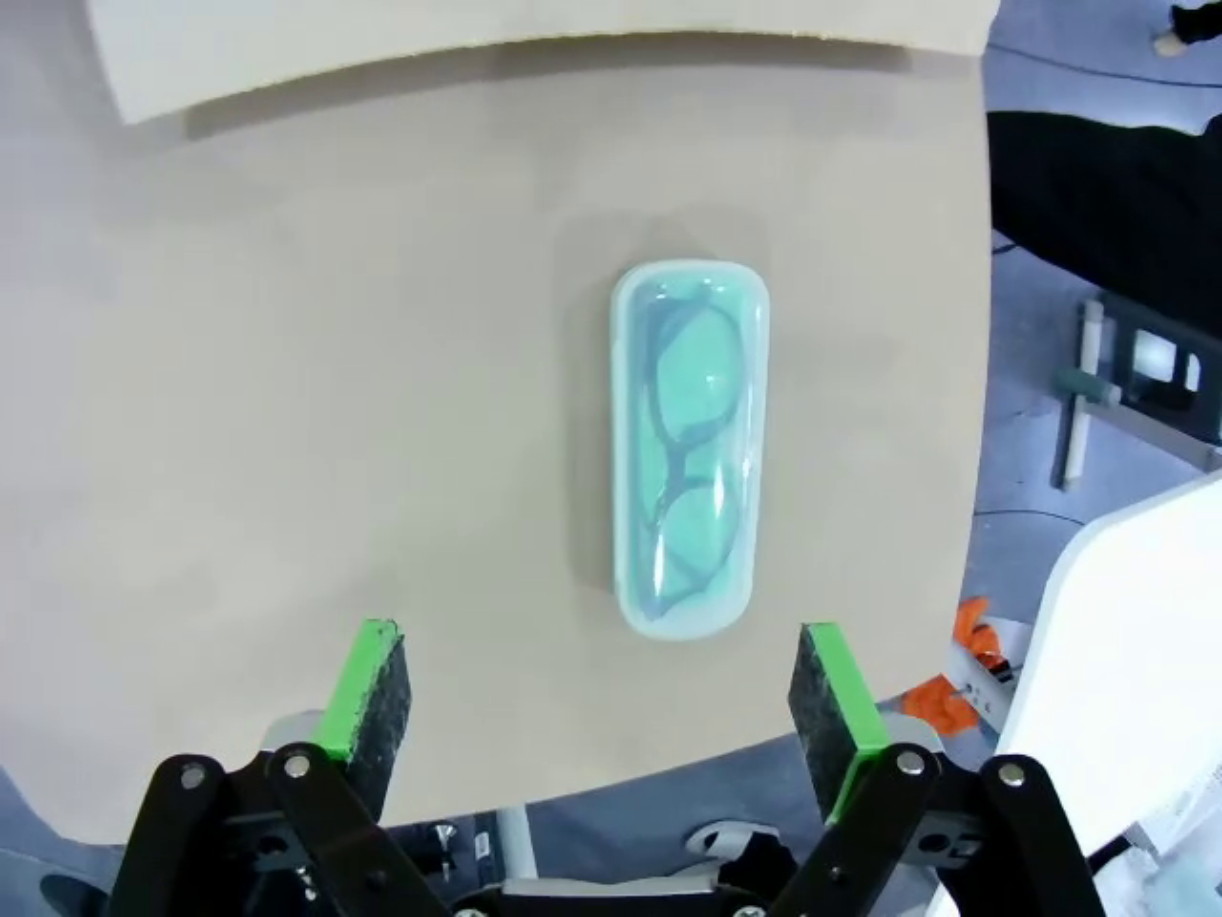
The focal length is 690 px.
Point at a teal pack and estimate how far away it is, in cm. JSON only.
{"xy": [690, 319], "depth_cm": 26.1}
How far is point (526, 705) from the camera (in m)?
0.327
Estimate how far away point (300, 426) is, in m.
0.255
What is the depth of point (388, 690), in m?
0.121
